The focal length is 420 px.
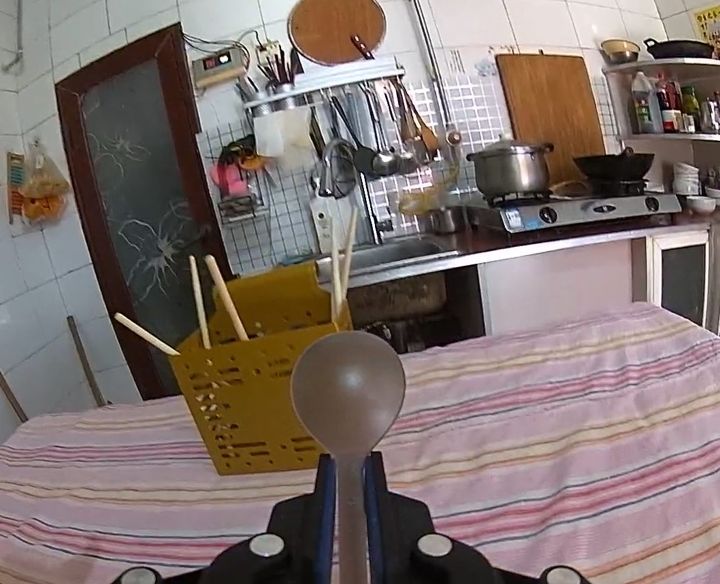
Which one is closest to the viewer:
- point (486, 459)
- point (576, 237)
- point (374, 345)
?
point (374, 345)

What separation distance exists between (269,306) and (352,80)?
4.290ft

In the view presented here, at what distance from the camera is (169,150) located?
151.5cm

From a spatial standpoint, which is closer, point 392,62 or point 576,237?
point 576,237

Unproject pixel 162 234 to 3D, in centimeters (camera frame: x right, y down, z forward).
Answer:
(-80.9, -26.2, 160.0)

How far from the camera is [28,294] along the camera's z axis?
137.9cm

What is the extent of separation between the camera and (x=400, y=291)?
1.16 metres

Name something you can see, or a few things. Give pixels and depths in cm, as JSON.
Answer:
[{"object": "grey spoon", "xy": [348, 396], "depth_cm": 13.3}, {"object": "steel pot", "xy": [510, 171], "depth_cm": 118.0}]

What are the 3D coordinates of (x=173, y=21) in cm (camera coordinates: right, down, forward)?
(-74.9, -117.4, 136.7)

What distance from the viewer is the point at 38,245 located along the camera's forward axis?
4.912 feet

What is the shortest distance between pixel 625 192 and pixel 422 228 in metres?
0.76

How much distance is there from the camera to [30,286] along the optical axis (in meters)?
1.40

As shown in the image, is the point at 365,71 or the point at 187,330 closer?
the point at 365,71

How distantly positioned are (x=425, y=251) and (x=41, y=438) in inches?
42.09

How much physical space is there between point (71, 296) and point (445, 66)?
1883 mm

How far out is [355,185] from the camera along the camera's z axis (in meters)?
1.49

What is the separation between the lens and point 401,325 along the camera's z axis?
1.25 metres

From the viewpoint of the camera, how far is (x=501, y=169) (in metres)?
1.19
